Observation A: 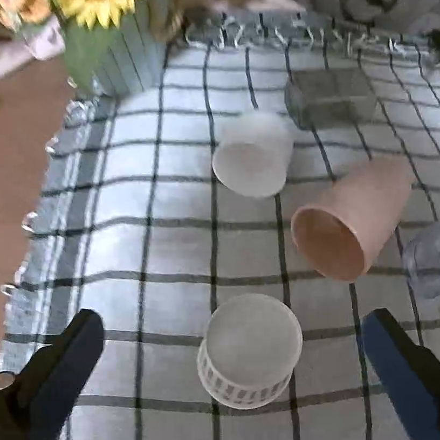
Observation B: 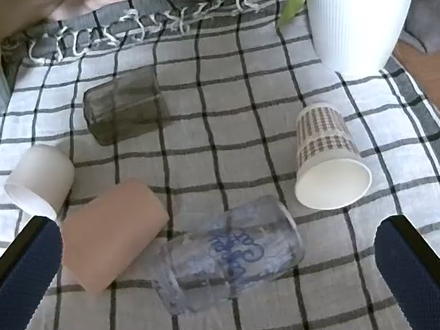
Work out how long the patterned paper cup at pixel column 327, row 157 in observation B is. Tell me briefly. Maybe 102 millimeters.
